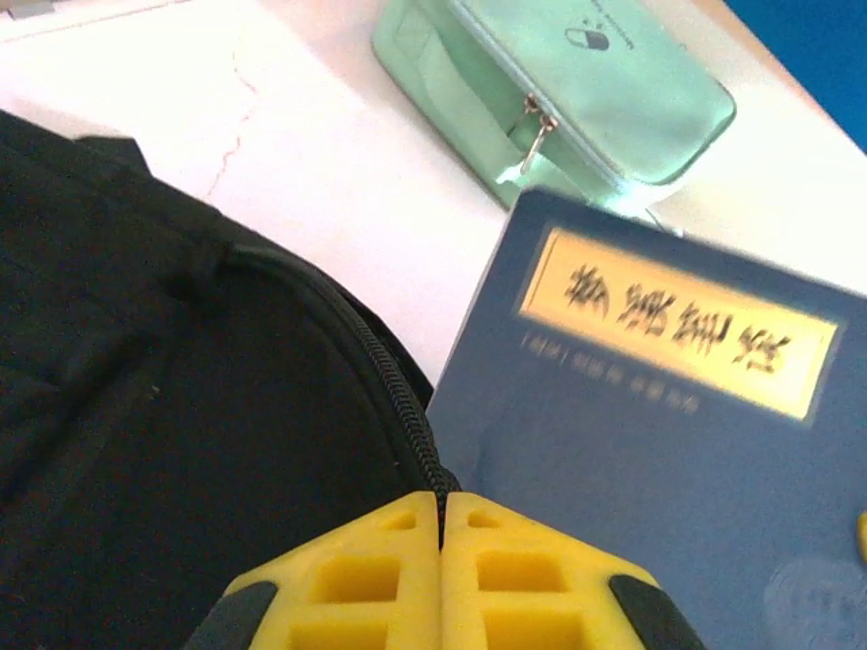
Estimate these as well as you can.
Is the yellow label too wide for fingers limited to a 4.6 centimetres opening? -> no
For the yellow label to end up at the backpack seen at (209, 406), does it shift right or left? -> left
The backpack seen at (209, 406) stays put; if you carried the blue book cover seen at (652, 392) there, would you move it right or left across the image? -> left
